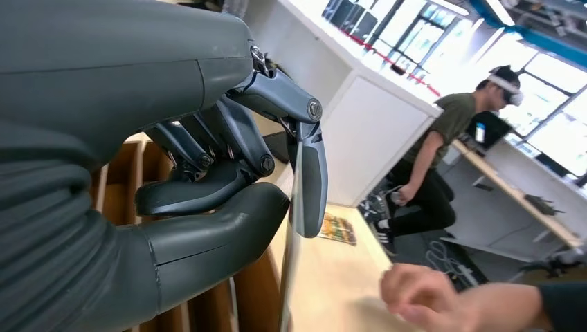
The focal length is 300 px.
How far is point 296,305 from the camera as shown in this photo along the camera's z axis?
1.136ft

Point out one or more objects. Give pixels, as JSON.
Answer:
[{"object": "thin card", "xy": [291, 235]}]
